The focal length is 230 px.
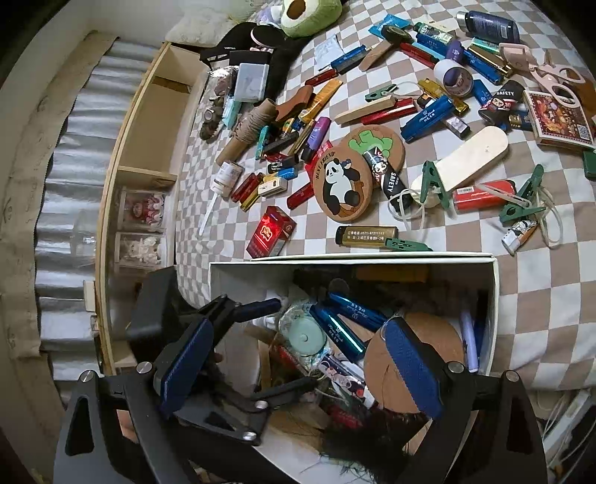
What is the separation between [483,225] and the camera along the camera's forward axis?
170mm

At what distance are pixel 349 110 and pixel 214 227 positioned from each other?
40.2 centimetres

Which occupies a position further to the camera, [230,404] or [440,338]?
[440,338]

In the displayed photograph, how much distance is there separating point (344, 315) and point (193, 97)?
1181 mm

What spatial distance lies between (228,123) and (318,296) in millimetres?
532

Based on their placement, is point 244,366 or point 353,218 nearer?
point 353,218

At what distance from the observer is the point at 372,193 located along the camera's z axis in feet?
0.871

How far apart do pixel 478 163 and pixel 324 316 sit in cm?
23.3

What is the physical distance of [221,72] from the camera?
51.5 cm

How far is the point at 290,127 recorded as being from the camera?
1.275 feet

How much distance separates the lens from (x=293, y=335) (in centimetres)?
28.2

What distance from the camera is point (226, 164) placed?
46.2 cm

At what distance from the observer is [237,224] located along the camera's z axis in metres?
0.468

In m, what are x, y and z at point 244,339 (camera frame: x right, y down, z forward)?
(-0.084, 0.124, 0.321)

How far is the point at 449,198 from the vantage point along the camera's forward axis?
7.66 inches

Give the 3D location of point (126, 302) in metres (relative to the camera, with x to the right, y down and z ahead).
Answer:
(-0.766, 0.204, 0.787)

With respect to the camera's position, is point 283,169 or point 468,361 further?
point 283,169

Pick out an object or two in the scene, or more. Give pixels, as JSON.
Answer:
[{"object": "checkered worktop", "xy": [522, 268]}]
